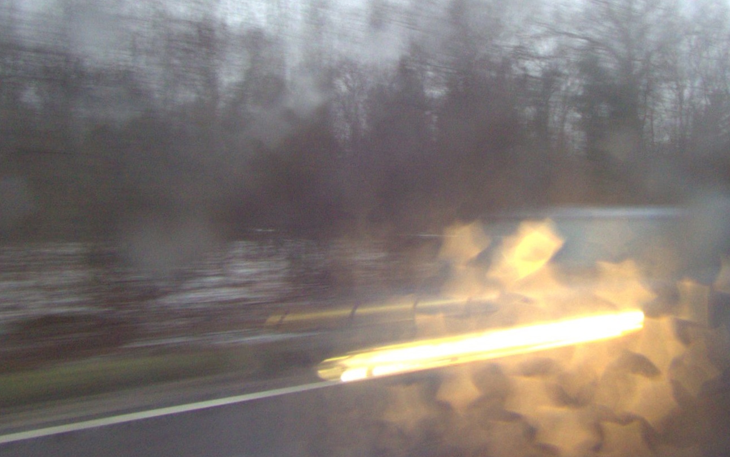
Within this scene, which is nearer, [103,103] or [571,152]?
[103,103]

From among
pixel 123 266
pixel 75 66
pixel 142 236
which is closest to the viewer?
pixel 75 66

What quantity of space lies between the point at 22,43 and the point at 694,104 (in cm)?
1793

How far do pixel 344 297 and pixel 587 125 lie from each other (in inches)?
463

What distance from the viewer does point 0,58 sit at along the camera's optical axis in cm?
888

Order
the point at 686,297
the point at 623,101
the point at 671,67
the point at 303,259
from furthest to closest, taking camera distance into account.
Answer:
the point at 623,101
the point at 671,67
the point at 303,259
the point at 686,297

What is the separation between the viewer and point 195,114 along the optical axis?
10.1m

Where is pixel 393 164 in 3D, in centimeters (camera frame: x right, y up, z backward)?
(71, 148, -1338)

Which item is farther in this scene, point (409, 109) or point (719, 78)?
point (719, 78)

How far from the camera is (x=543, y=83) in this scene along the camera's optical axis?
22848 mm

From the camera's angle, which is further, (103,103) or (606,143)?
(606,143)

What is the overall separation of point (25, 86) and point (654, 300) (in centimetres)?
1010

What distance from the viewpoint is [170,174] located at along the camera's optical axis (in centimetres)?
1218

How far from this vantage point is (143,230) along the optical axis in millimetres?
11430

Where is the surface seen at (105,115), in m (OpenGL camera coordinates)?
(-4.92, 2.07, -10.81)

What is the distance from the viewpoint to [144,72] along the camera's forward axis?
9656mm

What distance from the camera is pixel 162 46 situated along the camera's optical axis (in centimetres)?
986

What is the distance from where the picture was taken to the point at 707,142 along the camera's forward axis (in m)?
21.3

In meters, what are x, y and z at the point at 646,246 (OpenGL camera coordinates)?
(2.93, -0.18, -5.66)

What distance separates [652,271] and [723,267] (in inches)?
20.7

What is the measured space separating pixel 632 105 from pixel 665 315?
1755 cm

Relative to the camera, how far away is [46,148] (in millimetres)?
10153

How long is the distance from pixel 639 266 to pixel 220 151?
8.12 meters
